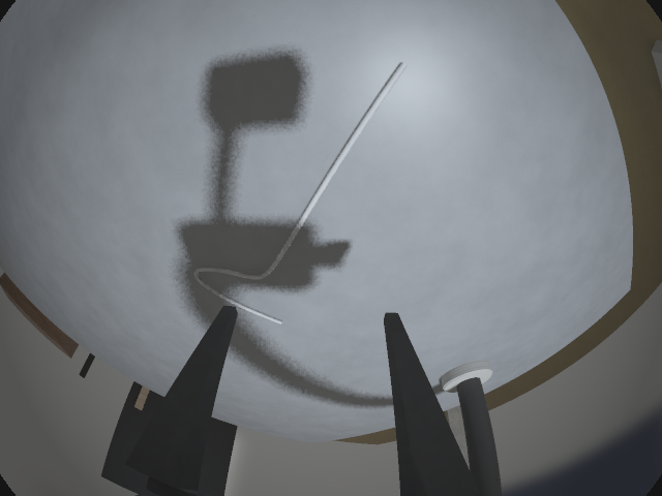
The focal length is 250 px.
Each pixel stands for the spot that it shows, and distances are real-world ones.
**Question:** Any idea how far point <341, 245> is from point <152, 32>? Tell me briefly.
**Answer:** About 22.2 cm apart.

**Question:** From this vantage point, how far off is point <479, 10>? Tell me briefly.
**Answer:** About 8.3 cm.

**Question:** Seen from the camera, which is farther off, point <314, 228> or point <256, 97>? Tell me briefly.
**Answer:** Looks like point <314, 228>.

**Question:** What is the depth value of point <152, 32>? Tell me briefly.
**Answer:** Approximately 9.3 cm.

